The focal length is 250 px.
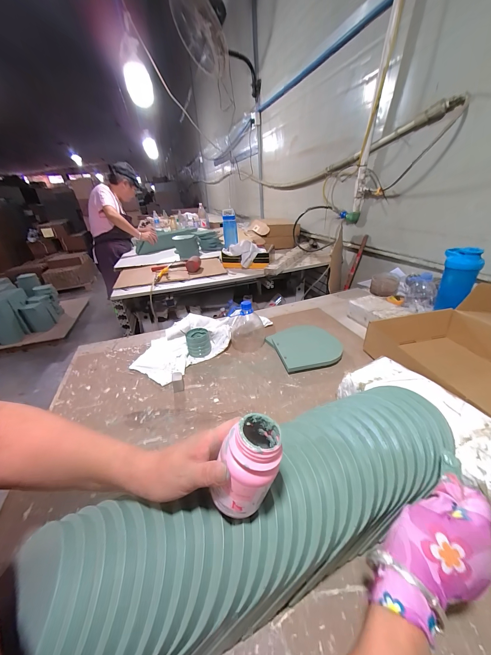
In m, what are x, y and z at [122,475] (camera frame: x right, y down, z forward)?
(-0.128, 0.154, 0.255)

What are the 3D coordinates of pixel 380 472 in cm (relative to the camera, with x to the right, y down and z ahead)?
(15.5, 16.6, 28.2)

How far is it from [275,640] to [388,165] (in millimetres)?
1439

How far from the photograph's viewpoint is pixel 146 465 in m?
0.252

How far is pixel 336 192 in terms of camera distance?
1397mm

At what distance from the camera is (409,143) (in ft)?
3.146

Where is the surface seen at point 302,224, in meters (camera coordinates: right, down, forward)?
(0.424, -0.772, 1.832)

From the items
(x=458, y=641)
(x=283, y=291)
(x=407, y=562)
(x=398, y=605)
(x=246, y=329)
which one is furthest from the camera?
(x=283, y=291)

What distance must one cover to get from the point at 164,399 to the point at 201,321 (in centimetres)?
28.2

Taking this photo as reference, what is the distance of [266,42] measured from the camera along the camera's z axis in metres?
1.426

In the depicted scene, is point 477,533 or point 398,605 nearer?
point 398,605

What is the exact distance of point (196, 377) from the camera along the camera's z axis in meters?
0.637

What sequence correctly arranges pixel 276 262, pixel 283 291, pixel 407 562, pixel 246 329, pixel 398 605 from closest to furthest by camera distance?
pixel 398 605, pixel 407 562, pixel 246 329, pixel 276 262, pixel 283 291

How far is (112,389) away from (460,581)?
2.164ft

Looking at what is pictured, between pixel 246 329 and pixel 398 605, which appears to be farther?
pixel 246 329

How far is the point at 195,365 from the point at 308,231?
5.295ft

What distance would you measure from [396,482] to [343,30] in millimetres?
1597

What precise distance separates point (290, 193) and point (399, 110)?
108.5cm

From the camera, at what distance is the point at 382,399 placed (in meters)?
0.353

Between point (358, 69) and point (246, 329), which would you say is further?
point (358, 69)

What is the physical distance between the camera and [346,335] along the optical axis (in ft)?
2.440

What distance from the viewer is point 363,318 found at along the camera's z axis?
2.584ft

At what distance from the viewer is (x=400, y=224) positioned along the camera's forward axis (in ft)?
3.753
